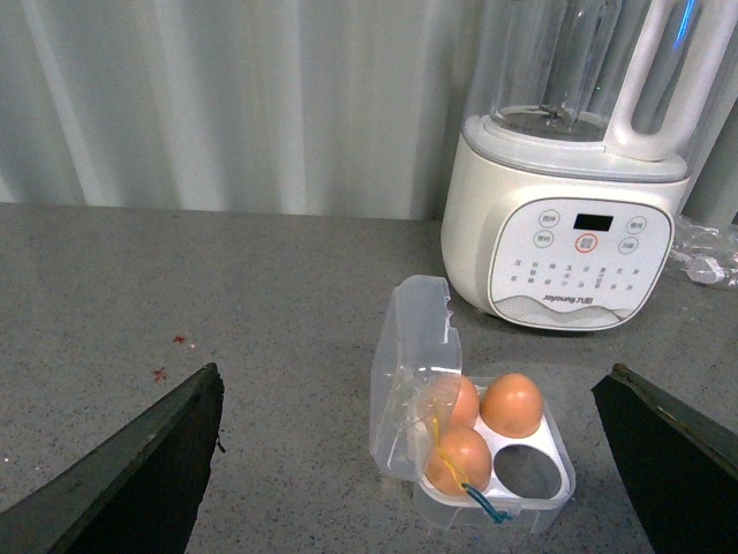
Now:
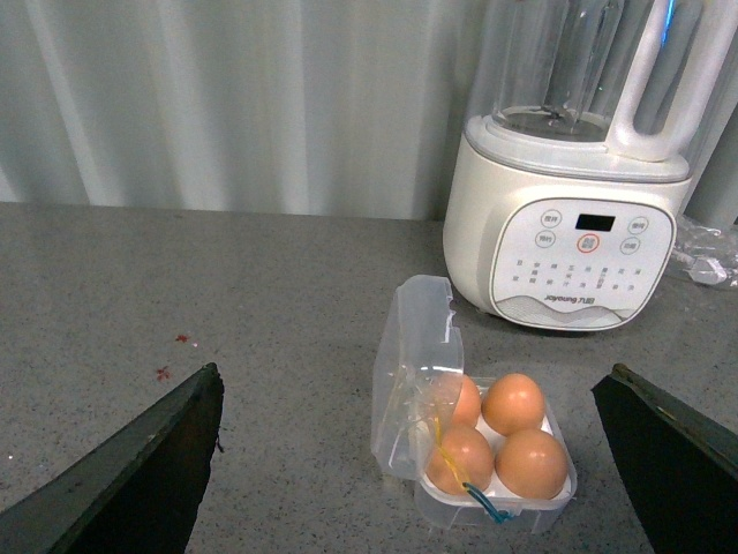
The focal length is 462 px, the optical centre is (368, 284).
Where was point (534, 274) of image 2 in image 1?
[532, 274]
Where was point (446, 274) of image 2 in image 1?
[444, 274]
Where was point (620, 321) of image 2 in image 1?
[619, 321]
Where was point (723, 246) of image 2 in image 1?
[721, 245]
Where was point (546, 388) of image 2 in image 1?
[544, 388]
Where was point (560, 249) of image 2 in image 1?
[559, 249]
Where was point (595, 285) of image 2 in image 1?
[593, 285]
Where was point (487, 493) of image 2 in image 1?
[485, 493]
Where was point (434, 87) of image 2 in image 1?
[431, 86]
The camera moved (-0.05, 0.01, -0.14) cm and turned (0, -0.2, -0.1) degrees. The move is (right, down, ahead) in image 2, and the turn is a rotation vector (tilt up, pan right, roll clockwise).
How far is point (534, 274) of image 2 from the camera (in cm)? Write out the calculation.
Same point in image 1: (532, 274)
Lens distortion: small
Corrected for the turn = (532, 274) rotated by (0, 0.2, 0.1) degrees = (534, 274)
Disparity in x = 534 − 534 = 0 px, too small to triangulate
Depth by eye ≈ 41.5 cm
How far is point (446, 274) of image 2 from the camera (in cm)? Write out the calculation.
Same point in image 1: (444, 274)
Lens distortion: small
Corrected for the turn = (444, 274) rotated by (0, 0.2, 0.1) degrees = (446, 274)
Disparity in x = 446 − 446 = 0 px, too small to triangulate
Depth by eye ≈ 56.1 cm
